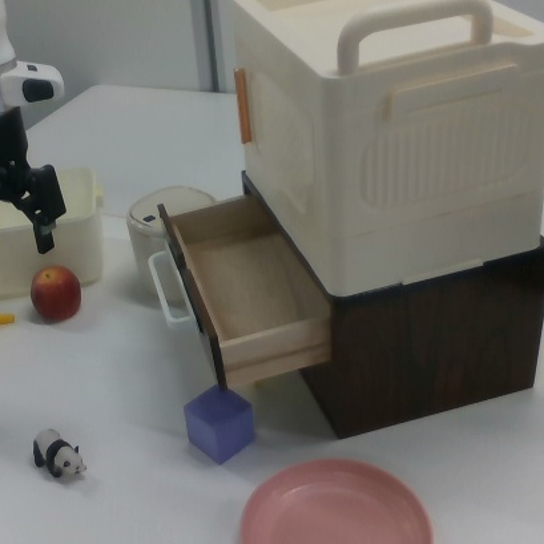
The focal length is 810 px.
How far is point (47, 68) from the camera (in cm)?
86.2
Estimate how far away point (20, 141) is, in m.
0.873
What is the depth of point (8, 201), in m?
0.905
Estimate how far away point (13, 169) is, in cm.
87.5
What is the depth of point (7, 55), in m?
0.827
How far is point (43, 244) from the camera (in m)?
0.914
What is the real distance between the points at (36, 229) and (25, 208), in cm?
2.7
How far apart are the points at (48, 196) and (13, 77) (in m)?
0.129
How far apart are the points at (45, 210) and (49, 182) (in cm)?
3.1
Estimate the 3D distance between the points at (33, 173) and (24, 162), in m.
0.031
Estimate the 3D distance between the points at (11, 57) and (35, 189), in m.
0.138
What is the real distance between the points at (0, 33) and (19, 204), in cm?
18.1
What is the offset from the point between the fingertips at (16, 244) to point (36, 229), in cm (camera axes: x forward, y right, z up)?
-4.8, 3.2, 1.5
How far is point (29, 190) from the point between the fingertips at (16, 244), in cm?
7.4
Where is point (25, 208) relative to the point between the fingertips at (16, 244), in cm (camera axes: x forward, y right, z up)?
-6.0, 2.3, 3.7
